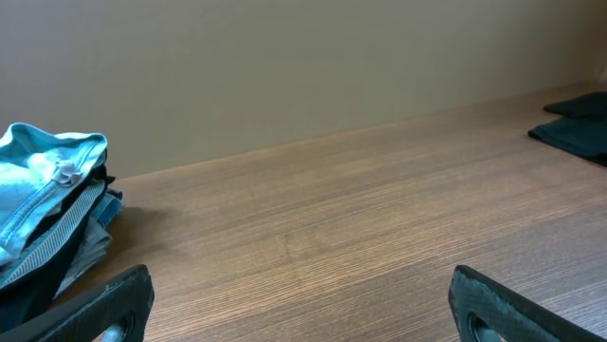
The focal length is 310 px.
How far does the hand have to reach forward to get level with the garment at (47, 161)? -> approximately 216mm
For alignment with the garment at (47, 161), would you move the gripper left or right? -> left
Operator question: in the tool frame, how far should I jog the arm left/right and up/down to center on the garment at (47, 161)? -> left: 265mm; down: 56mm
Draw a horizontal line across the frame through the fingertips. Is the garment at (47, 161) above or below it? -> above
